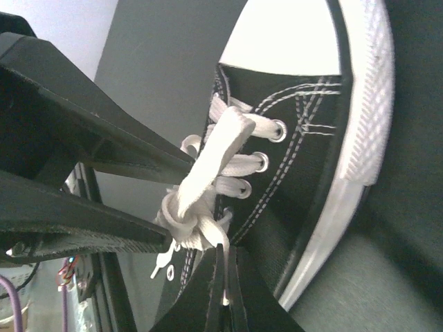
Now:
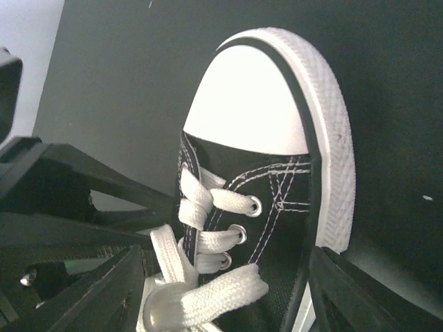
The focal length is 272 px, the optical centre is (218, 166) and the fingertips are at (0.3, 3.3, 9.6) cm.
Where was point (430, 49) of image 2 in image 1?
out of view
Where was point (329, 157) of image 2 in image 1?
[363, 77]
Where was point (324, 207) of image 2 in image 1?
[352, 131]
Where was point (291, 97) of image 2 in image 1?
[328, 17]
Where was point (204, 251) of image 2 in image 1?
[224, 173]
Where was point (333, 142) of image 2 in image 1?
[369, 62]
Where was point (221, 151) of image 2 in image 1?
[251, 77]
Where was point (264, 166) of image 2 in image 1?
[291, 86]
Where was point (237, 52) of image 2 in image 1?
out of view
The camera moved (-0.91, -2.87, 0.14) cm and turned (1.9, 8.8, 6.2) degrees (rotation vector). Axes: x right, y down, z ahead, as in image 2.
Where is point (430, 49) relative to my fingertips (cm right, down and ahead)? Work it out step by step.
Same point in image 1: out of view, so can't triangulate
Depth ≈ 10.3 cm
Right of the camera = (x − centre x) × depth ÷ focal length = (430 − 218) × 10.3 ÷ 272 = 8.0 cm
Down from the camera = (y − centre y) × depth ÷ focal length = (49 − 166) × 10.3 ÷ 272 = -4.4 cm
Offset = (right, down, depth) − fingertips = (8.0, -4.4, 10.3) − (0.3, 3.3, 9.6) = (7.7, -7.7, 0.7) cm
Would closing now pinch that exact spot? no
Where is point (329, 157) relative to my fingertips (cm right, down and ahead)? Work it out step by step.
Same point in image 1: (363, 77)
Lens distortion: small
Corrected for the turn = (363, 77) rotated by (-1.9, -8.8, -6.2) degrees = (303, 80)
Parallax in y = 80 − 157 = -77 px
Pixels from centre = 80 − 166 = -86 px
Depth = (focal length × move down − pixels from centre × move ahead) ÷ parallax = (272 × (-2.87) − (-86) × 0.14) ÷ (-77) = (-780.64 − (-12.04)) ÷ (-77) = -768.6 ÷ (-77) = 10.0 cm
Right of the camera = (x − centre x) × depth ÷ focal length = (329 − 218) × 10.0 ÷ 272 = 4.1 cm
Down from the camera = (y − centre y) × depth ÷ focal length = (157 − 166) × 10.0 ÷ 272 = -0.3 cm
Offset = (right, down, depth) − fingertips = (4.1, -0.3, 10.0) − (0.3, 3.3, 9.6) = (3.8, -3.6, 0.4) cm
Would closing now pinch that exact spot? no
